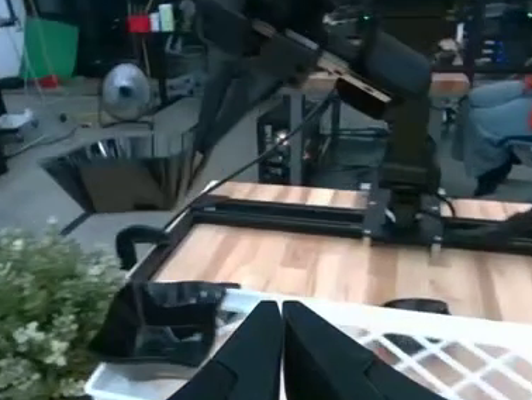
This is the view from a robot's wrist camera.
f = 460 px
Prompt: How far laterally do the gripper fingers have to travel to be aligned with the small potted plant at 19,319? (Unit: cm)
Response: left 18.6 cm

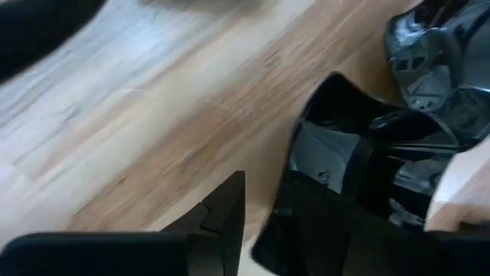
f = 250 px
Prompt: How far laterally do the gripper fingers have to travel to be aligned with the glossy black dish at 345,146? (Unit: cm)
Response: right 3.5 cm

